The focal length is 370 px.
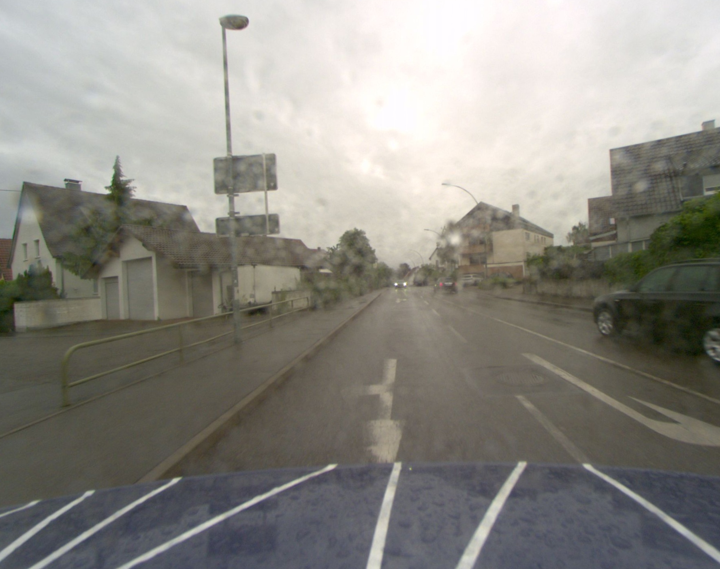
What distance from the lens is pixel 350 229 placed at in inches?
2891

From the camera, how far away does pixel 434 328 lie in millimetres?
11133

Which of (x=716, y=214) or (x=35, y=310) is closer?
(x=716, y=214)

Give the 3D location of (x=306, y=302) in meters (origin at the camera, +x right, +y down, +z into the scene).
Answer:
(-2.57, 0.92, 19.14)

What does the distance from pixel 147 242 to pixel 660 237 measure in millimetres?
21887

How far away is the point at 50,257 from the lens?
27.6m

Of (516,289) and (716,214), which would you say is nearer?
(716,214)

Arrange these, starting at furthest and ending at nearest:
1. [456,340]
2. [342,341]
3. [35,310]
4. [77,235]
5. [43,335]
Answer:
[77,235] → [35,310] → [43,335] → [342,341] → [456,340]

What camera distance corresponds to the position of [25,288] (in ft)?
73.6

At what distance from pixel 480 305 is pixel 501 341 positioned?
9.51 metres

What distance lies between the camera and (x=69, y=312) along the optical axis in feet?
76.1

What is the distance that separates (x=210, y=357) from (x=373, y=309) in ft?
37.8

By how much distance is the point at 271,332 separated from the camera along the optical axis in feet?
39.3

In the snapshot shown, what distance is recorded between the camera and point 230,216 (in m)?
9.14

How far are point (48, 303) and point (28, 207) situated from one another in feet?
39.0

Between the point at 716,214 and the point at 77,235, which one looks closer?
the point at 716,214

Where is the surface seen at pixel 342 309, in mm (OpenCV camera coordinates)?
(-702, 1260, 18733)

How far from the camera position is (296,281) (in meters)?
20.3

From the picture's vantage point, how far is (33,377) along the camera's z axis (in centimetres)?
856

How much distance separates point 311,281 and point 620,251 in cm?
1597

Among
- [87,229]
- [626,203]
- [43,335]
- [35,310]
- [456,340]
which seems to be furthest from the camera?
[87,229]

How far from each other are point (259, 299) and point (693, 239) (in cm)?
1703

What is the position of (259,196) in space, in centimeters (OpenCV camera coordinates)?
(-236, -214, 923)
